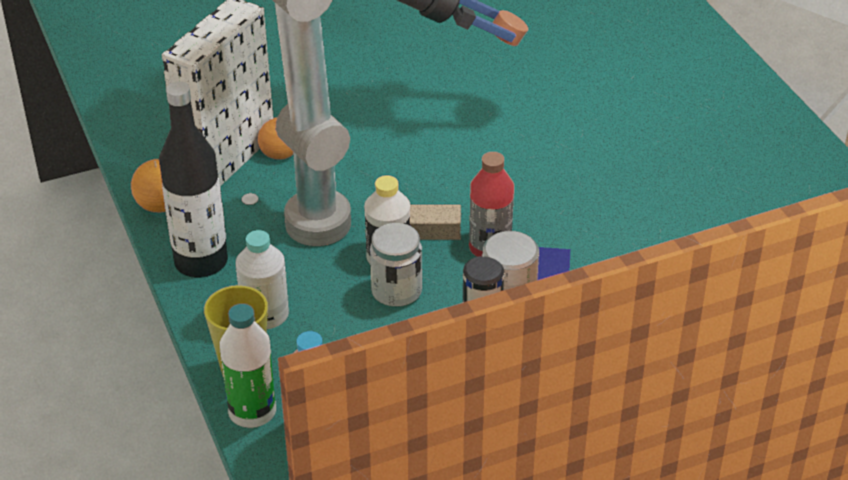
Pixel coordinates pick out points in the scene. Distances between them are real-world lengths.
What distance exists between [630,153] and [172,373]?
114.8cm

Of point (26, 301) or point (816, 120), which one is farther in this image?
point (26, 301)

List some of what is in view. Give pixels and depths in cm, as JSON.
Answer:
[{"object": "box", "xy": [436, 221], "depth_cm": 228.1}]

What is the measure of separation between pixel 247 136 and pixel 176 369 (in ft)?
2.923

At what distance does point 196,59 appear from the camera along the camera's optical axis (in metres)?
2.226

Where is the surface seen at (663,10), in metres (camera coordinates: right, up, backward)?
(0.404, 0.387, -2.719)

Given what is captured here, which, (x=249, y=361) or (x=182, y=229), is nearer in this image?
(x=249, y=361)

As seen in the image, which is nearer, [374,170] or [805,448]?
[805,448]

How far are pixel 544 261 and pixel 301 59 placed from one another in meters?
0.455

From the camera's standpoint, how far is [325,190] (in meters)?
2.248

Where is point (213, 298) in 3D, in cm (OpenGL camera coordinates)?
(-26.8, -7.5, -205.6)

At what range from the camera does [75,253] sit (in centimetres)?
341.4

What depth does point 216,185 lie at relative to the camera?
216.5 cm

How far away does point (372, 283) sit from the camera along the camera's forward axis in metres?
2.196

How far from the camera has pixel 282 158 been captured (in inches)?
95.14

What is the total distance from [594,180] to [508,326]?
942 mm

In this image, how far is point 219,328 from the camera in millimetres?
2013

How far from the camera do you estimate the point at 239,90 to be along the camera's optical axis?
7.678 ft
